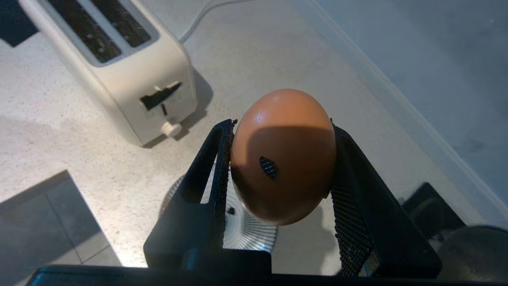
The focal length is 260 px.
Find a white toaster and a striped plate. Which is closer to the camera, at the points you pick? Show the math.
White toaster: at (118, 68), depth: about 30.3 cm
Striped plate: at (238, 230), depth: about 41.0 cm
Compare the depths: 30.3 < 41.0
Closer: white toaster
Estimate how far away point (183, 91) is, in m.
0.369
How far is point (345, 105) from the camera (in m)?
0.539
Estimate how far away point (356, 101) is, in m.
0.548
